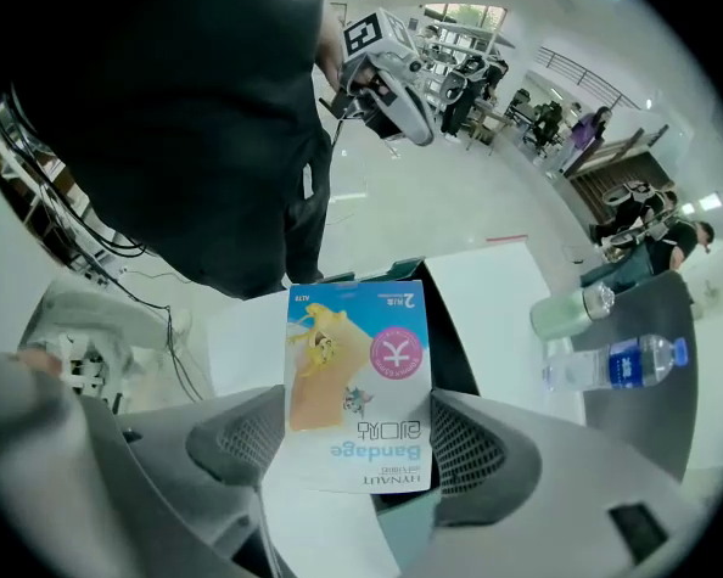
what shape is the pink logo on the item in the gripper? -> round
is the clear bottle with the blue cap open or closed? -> closed, cap on
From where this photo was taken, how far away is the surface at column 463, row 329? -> 237 millimetres.
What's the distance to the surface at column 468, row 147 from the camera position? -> 2056 millimetres.
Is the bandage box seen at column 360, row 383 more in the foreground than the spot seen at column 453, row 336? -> Yes.
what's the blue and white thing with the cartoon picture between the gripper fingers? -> a box of bandages
